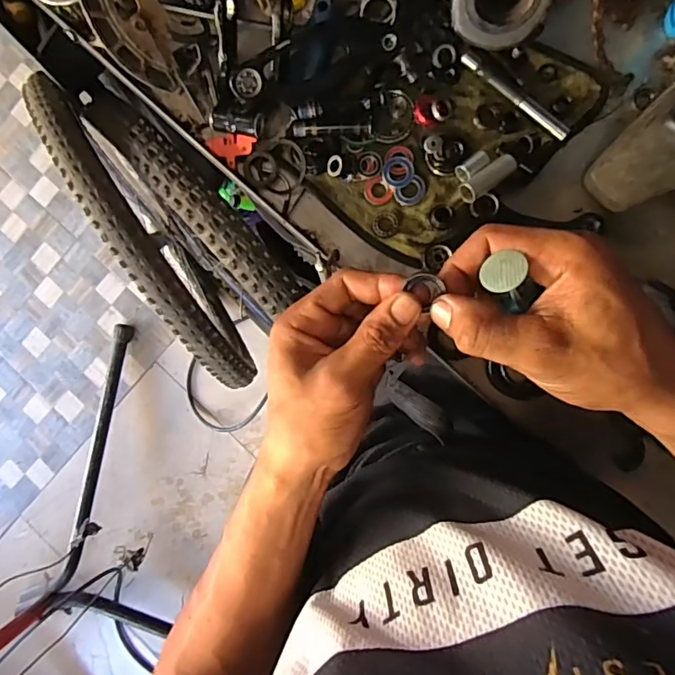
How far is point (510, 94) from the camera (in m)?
0.485
